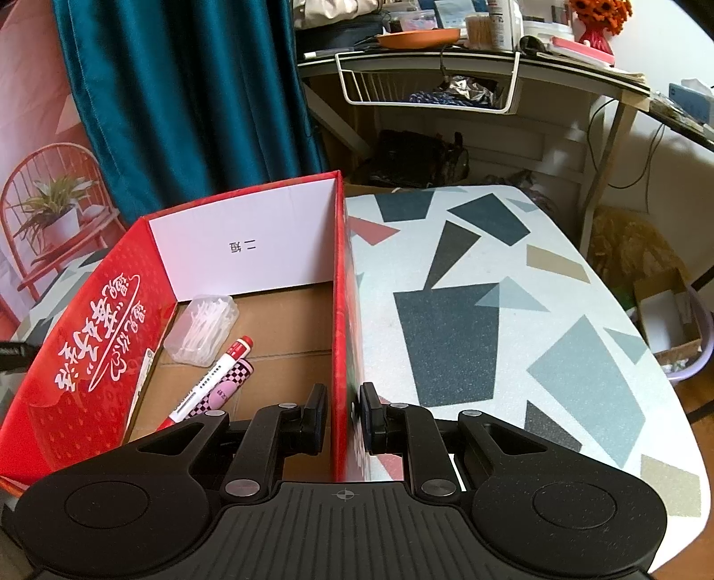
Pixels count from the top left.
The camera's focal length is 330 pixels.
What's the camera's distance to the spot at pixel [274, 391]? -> I'd say 26.9 centimetres.
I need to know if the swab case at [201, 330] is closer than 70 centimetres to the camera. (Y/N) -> Y
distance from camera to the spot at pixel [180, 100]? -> I'd estimate 42.4 centimetres.
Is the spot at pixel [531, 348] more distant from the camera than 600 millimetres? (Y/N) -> N
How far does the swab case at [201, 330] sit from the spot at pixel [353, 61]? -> 55.9 centimetres
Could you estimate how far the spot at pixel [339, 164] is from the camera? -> It's roughly 95.0 centimetres from the lens.
